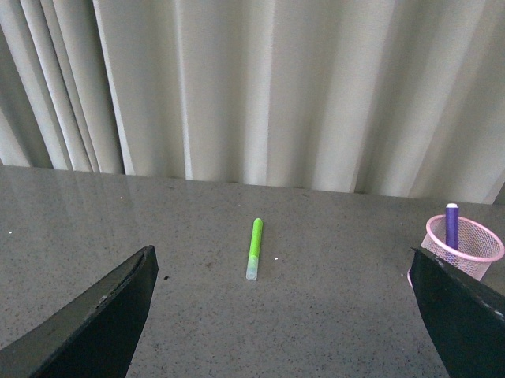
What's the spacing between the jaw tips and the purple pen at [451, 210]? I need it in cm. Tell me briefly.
About 42 centimeters from the purple pen at [451, 210].

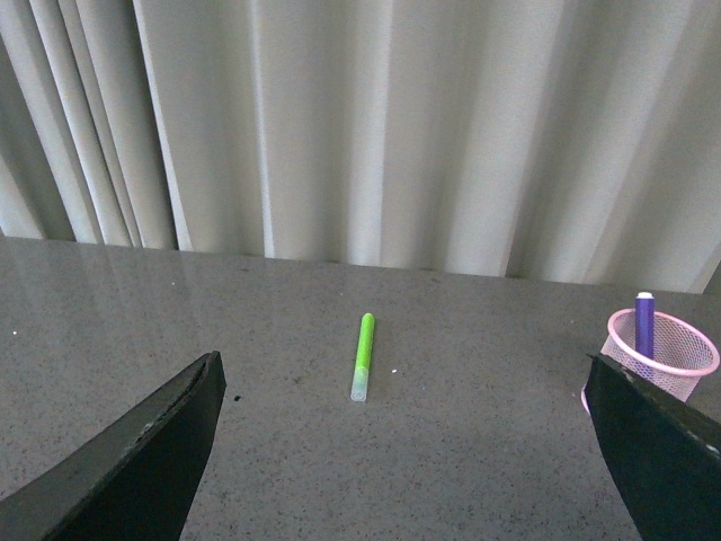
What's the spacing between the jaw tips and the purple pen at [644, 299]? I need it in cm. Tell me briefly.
About 42 centimeters from the purple pen at [644, 299].

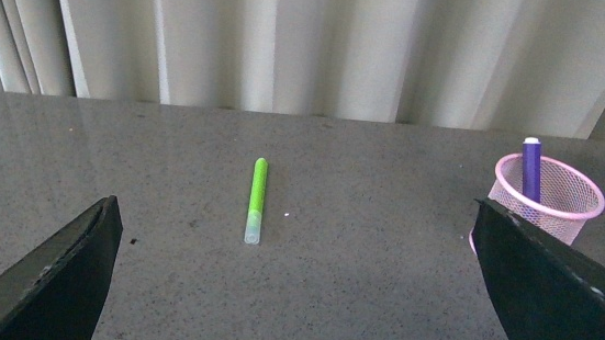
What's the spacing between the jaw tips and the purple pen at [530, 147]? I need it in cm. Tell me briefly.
About 42 centimeters from the purple pen at [530, 147].

